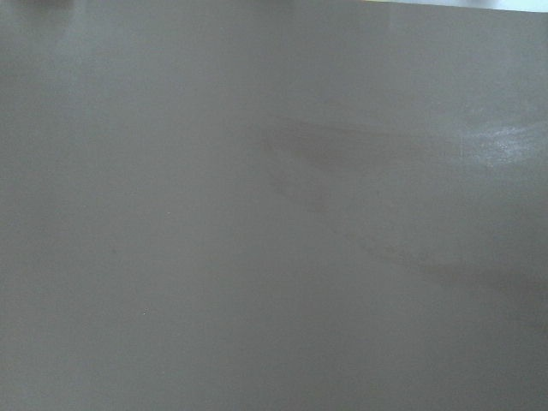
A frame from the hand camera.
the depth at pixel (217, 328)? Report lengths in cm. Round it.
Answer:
Approx. 42 centimetres
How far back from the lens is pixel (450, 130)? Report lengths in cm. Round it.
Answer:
Approx. 46 centimetres
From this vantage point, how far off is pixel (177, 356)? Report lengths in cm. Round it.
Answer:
Approx. 42 centimetres
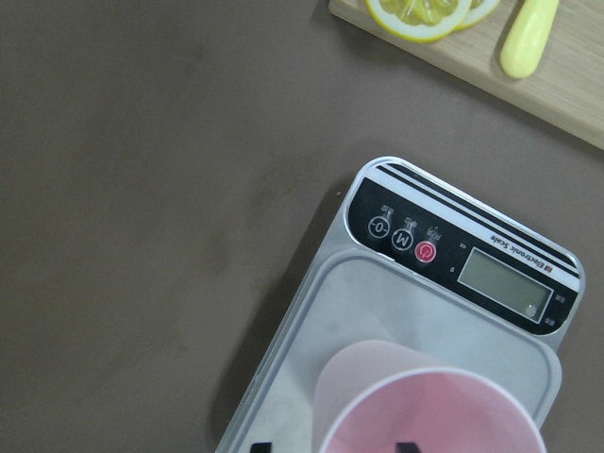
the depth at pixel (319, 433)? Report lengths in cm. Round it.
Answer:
Approx. 18 centimetres
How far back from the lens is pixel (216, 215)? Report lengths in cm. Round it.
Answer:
Approx. 25 centimetres
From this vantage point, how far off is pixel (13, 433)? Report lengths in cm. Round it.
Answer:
Approx. 24 centimetres
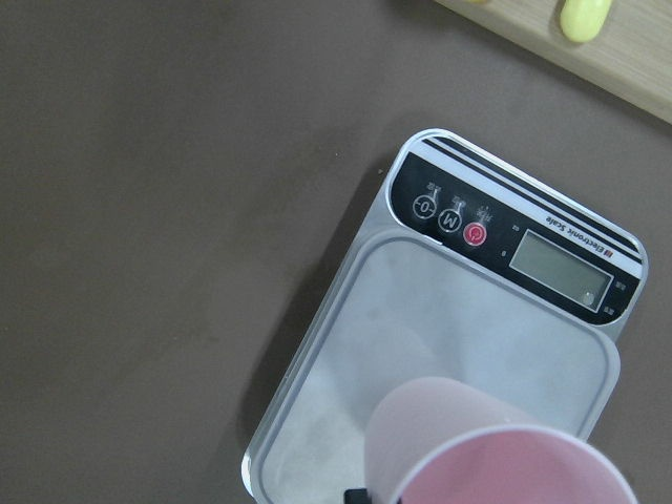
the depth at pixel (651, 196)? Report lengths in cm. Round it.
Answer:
Approx. 28 centimetres
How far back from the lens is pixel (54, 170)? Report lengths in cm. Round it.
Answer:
Approx. 24 centimetres
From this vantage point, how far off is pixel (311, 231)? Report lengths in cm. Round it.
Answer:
Approx. 26 centimetres
